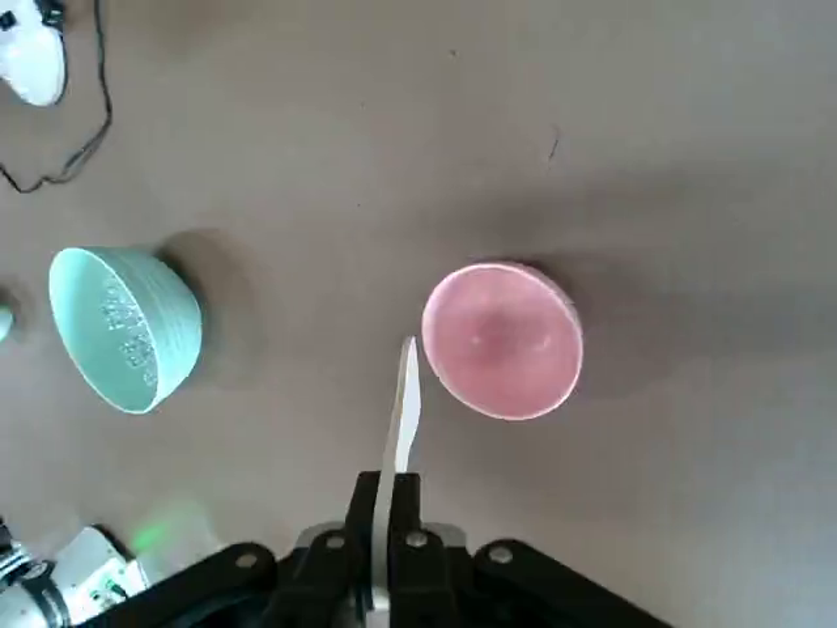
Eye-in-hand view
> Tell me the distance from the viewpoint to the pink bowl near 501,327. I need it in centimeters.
41
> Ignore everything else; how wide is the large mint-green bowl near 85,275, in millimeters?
196
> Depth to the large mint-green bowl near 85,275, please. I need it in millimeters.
601
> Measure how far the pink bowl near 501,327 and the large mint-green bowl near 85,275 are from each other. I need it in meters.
0.51
